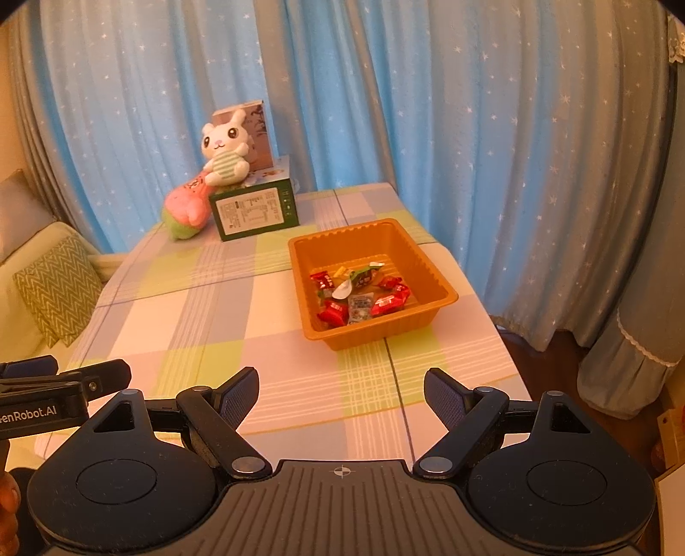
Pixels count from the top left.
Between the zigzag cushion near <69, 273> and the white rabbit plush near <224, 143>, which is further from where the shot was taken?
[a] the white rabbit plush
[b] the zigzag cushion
b
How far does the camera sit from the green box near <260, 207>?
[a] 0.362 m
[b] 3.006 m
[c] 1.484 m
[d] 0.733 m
d
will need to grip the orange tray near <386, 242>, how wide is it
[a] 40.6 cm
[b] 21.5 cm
b
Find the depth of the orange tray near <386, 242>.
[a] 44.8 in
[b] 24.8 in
b
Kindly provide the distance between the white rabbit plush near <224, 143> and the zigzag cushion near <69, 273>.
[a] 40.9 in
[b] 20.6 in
a
